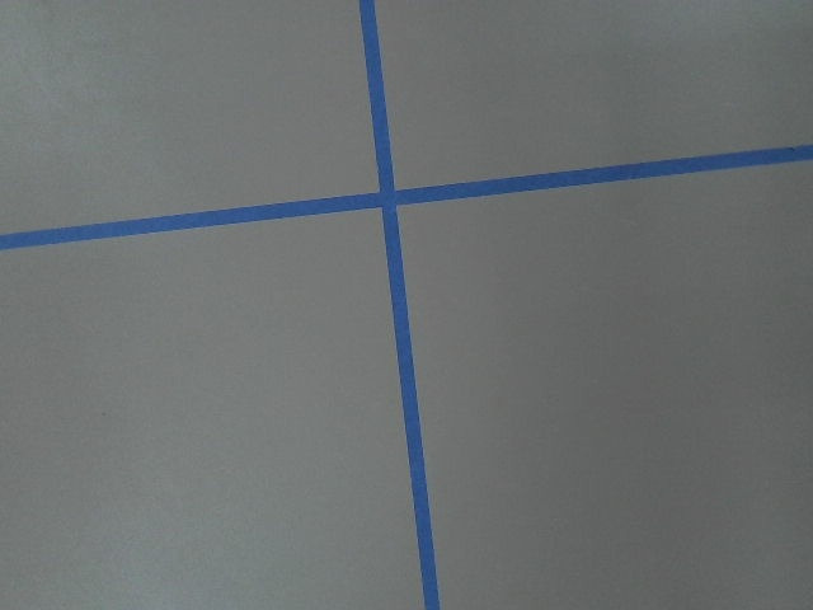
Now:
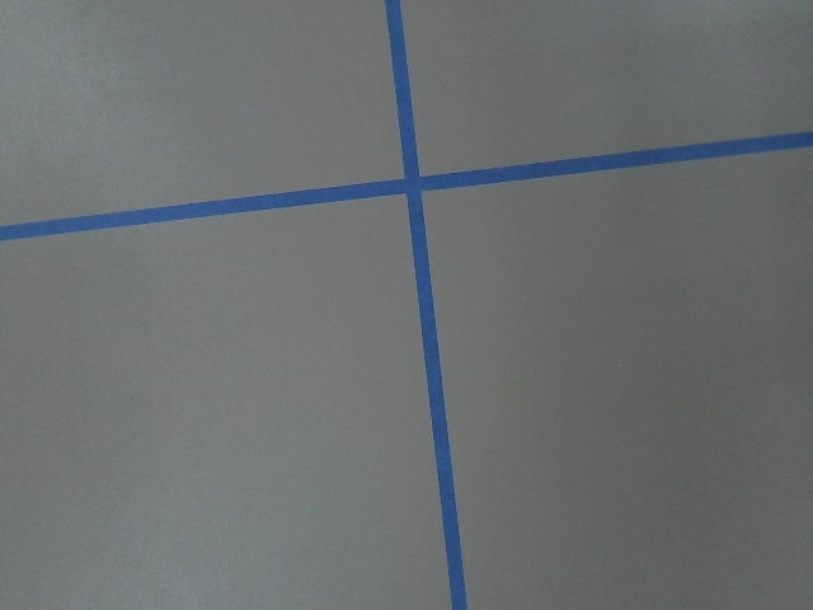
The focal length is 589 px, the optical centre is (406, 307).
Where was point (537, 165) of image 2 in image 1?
[514, 179]
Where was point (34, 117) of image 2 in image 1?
[1, 127]
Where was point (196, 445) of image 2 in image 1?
[170, 460]
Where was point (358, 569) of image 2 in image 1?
[333, 583]
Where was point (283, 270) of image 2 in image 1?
[257, 284]
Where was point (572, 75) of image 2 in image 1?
[550, 87]
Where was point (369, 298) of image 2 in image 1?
[343, 312]
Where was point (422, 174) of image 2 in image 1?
[397, 188]
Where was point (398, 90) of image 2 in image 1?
[373, 102]
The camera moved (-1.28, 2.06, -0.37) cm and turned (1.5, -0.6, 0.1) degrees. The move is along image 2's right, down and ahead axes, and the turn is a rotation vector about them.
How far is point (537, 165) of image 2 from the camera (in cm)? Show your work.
Same point in image 1: (514, 179)
Lens distortion: small
With the camera's turn undone = (514, 179) rotated by (-1.5, 0.6, -0.1) degrees = (520, 195)
Shift in y = 195 - 165 = 30 px
Pixels from centre = 195 - 307 = -112 px
Depth = (focal length * move down - pixels from centre * move ahead) / shift = (589 * 2.06 - (-112) * (-0.37)) / 30 = (1213.34 - 41.44) / 30 = 1171.9 / 30 = 39.1 cm
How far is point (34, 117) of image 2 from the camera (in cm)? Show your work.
Same point in image 1: (1, 127)
Lens distortion: small
With the camera's turn undone = (1, 127) rotated by (-1.5, 0.6, -0.1) degrees = (13, 146)
Shift in y = 146 - 117 = 29 px
Pixels from centre = 146 - 307 = -161 px
Depth = (focal length * move down - pixels from centre * move ahead) / shift = (589 * 2.06 - (-161) * (-0.37)) / 29 = (1213.34 - 59.57) / 29 = 1153.77 / 29 = 39.8 cm
